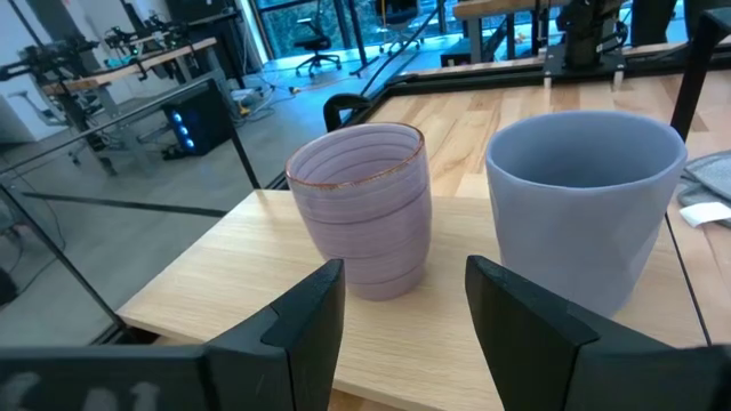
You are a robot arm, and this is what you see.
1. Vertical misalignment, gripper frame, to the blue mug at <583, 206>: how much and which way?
2 mm up.
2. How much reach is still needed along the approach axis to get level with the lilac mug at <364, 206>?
94 mm more.
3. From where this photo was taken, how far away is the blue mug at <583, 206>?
It's about 160 mm away.
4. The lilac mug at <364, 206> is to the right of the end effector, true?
No.
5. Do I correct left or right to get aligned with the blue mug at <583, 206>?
Looks like right.
